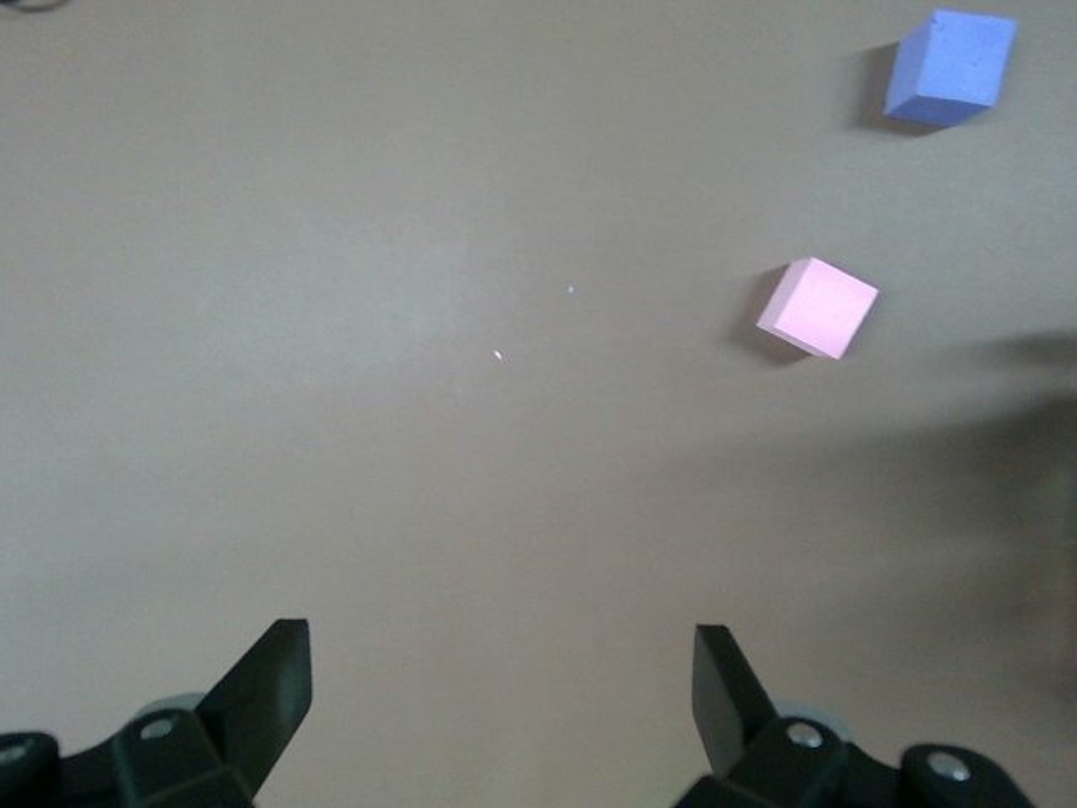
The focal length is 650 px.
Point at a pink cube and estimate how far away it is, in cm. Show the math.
Location: (817, 310)
Edges: (778, 287), (857, 328)
Size in the image = √((857 − 778)² + (328 − 287)²) = 89 px
Physical size ≈ 7.2 cm
Depth = focal length × physical size ÷ size in the image = 650 × 7.2 ÷ 89 = 52.6 cm
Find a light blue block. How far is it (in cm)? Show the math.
Location: (951, 59)
Edges: (897, 54), (1000, 80)
Size in the image = √((1000 − 897)² + (80 − 54)²) = 106 px
Physical size ≈ 8.0 cm
Depth = focal length × physical size ÷ size in the image = 650 × 8.0 ÷ 106 = 49.1 cm
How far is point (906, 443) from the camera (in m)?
0.593
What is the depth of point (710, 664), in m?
0.135
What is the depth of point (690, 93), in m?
0.564
